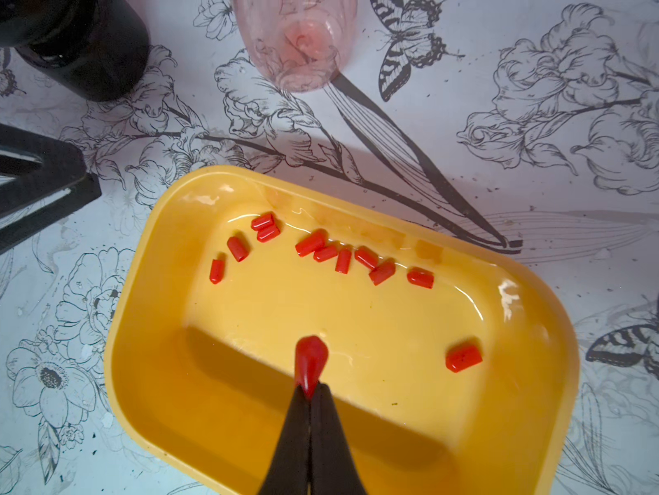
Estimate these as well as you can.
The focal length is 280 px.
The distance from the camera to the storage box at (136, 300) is 16.9cm.
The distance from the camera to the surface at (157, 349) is 19.4cm.
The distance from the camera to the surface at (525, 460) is 15.2cm.
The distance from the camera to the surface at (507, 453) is 16.5cm.
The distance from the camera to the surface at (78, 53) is 20.0cm.
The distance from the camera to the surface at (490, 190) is 21.4cm.
